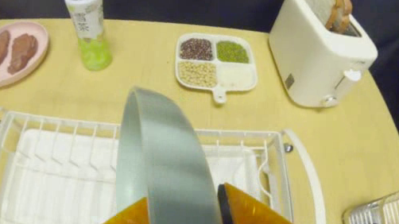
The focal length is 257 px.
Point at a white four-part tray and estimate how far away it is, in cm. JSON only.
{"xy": [215, 63], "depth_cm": 53.1}
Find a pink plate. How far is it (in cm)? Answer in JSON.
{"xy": [7, 52], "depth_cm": 46.4}
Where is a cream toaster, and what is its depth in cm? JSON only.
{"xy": [319, 51], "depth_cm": 38.3}
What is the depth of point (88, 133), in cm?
37.2
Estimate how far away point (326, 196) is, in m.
0.355
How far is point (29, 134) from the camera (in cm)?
34.0
